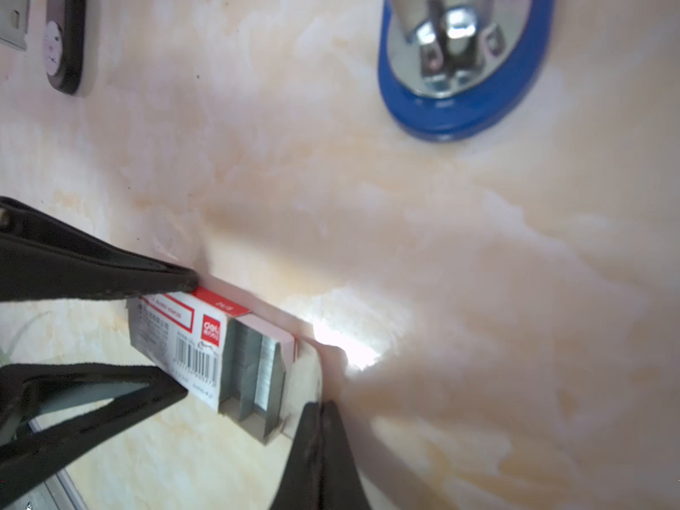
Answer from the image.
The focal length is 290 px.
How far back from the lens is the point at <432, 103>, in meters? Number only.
0.070
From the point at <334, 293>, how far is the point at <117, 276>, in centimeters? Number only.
7.7
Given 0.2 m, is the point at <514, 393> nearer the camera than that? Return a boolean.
True
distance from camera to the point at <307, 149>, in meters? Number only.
0.095
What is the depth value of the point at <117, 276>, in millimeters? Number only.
96
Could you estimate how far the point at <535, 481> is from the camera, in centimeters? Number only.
7.2
